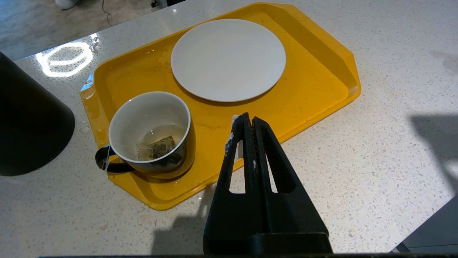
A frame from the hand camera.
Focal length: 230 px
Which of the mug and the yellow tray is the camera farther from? the yellow tray
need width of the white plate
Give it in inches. 7.9 inches
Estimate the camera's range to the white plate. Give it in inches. 16.6 inches
